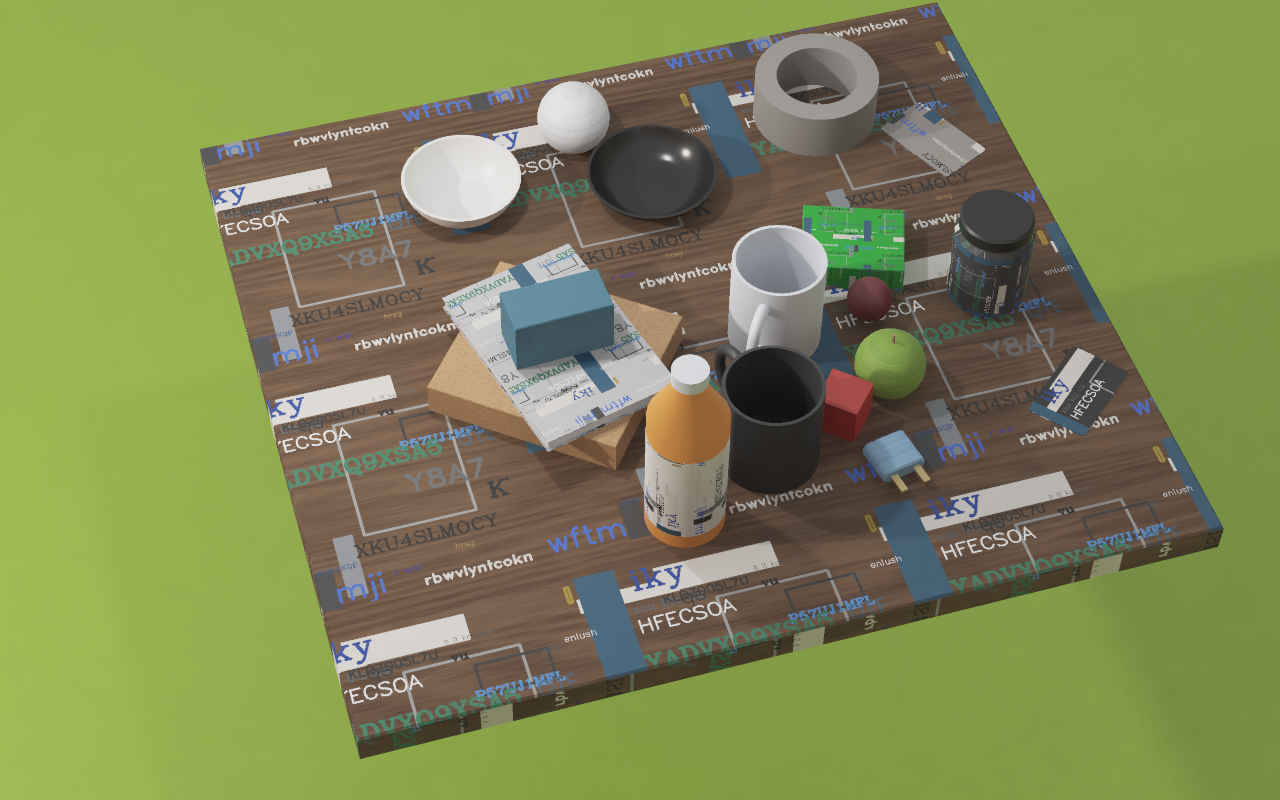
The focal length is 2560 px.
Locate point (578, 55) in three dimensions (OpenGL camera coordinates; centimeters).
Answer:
(-8.3, 46.7, -347.8)

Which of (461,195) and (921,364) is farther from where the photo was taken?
(461,195)

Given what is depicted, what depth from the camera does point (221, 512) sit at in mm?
2986

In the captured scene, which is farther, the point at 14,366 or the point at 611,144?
the point at 14,366

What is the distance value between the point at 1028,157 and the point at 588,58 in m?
0.607

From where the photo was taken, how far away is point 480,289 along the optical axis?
2.221 metres

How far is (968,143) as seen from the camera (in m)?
2.402

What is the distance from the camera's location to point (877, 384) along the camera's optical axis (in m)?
2.174

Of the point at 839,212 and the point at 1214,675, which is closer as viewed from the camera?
the point at 839,212

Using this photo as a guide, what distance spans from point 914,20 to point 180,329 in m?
1.098

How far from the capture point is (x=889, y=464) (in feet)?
7.032

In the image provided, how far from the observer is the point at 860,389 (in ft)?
7.102

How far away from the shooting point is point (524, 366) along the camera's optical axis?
2163 millimetres

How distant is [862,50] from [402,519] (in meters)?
0.657

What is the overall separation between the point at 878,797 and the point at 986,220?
0.802m

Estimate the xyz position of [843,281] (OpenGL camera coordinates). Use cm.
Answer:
(18.1, 10.5, -227.8)

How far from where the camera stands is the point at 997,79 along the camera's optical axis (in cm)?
345.7
